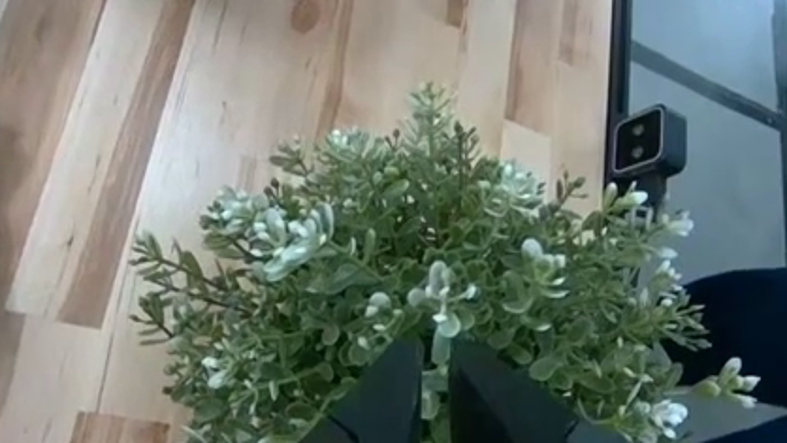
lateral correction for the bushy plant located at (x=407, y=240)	0.5 cm left
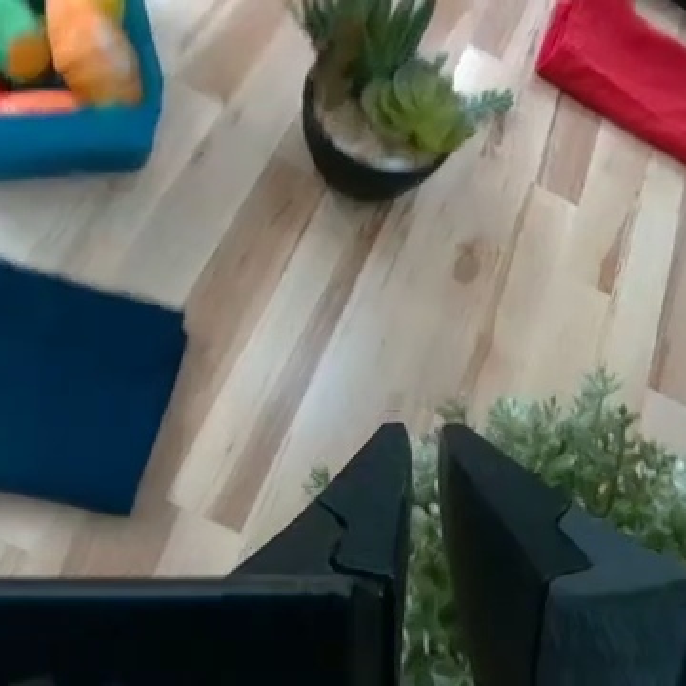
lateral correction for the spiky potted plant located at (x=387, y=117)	0.5 cm left
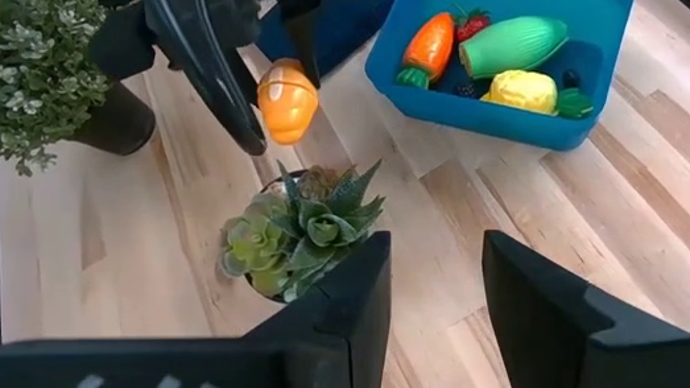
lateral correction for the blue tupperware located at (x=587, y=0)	13.7 cm right
